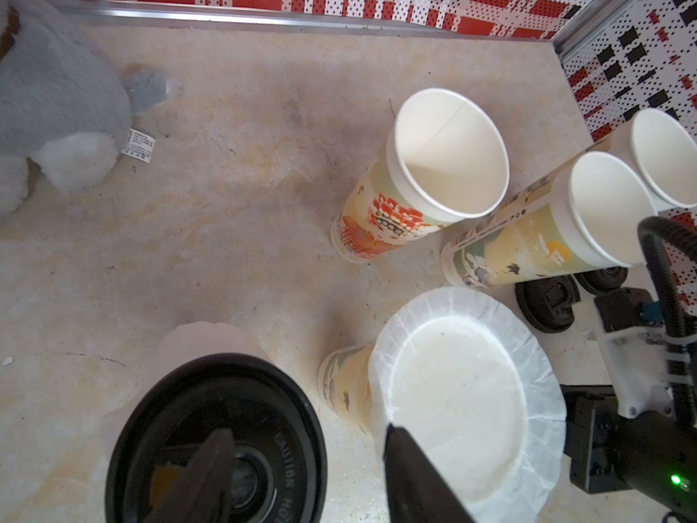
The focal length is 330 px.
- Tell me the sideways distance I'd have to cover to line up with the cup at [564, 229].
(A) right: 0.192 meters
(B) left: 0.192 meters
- A
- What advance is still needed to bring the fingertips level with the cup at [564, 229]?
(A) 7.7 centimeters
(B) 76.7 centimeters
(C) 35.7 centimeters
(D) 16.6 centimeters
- D
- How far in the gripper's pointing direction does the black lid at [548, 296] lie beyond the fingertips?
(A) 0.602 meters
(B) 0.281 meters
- B
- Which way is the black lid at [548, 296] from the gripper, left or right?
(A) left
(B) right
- B
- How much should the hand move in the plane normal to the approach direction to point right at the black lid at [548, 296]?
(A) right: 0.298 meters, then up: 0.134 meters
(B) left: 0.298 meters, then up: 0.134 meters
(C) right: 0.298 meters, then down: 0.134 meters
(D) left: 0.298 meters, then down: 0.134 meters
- C
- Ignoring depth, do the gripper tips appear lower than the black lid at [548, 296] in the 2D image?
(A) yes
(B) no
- A
